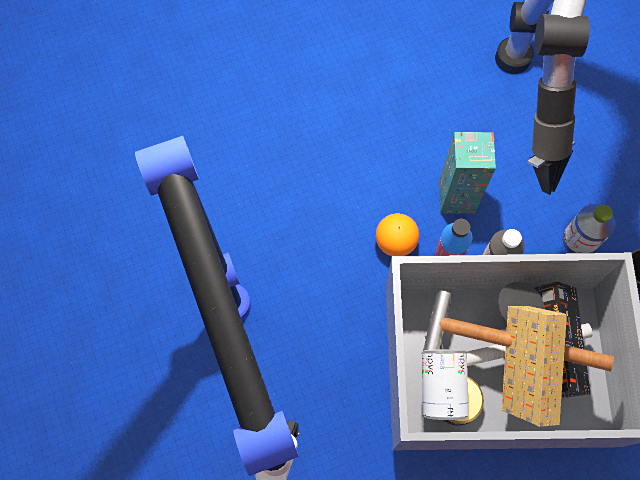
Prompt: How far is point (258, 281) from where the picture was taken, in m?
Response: 1.42

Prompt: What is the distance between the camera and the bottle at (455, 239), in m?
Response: 1.30

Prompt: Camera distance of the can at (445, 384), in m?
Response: 1.20

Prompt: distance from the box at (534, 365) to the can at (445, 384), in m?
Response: 0.14

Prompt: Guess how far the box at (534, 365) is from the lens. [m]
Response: 1.19

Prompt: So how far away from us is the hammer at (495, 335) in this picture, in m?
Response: 1.25

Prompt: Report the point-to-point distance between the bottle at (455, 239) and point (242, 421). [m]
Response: 0.60

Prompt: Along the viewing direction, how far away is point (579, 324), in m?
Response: 1.30

